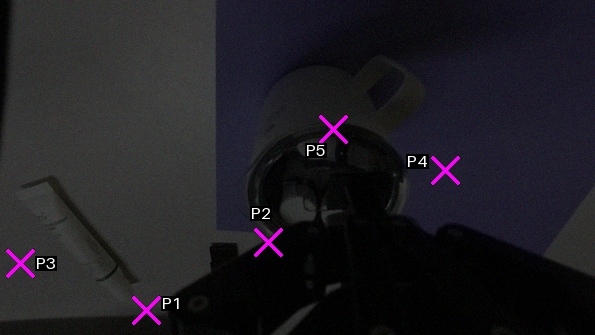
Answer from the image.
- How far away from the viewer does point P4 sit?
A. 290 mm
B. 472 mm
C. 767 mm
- A
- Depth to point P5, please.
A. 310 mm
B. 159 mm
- B
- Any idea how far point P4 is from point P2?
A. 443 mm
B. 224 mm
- B
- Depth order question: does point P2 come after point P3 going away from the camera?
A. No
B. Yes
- A
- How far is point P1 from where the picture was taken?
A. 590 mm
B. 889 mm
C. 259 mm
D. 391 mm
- D
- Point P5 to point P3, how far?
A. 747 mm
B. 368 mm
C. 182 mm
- B
